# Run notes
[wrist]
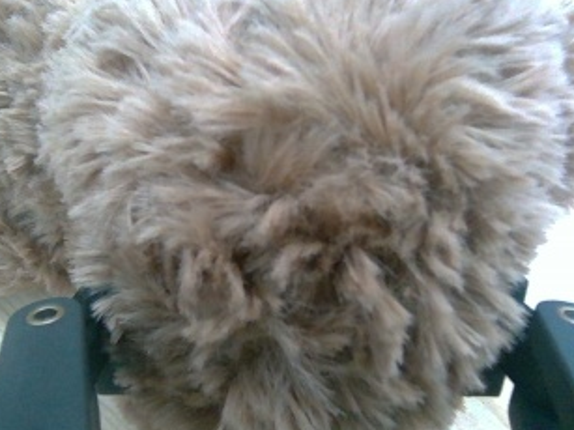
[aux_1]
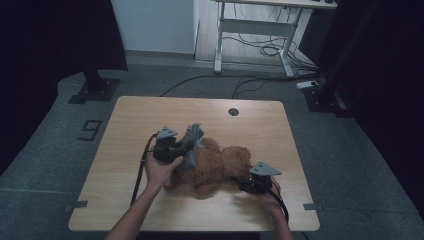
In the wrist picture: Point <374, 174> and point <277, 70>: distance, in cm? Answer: 2.3
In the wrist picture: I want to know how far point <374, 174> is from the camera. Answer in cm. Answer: 6.6
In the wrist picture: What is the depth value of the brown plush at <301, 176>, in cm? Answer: 6.6
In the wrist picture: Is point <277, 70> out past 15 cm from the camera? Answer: No.
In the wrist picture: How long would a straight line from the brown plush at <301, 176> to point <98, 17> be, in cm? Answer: 5.1
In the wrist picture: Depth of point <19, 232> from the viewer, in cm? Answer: 10.2
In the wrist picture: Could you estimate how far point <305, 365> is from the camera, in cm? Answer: 6.7
